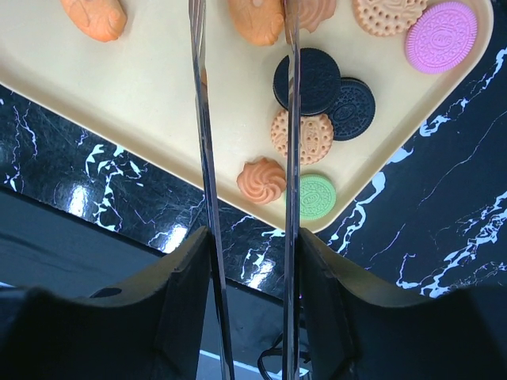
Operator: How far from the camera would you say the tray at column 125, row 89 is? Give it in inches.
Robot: 9.2
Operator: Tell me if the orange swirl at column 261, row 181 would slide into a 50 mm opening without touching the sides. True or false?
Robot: True.
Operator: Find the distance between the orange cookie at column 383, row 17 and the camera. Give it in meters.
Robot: 0.198
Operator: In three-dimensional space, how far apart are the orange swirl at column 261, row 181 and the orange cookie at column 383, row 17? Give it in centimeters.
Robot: 14.2
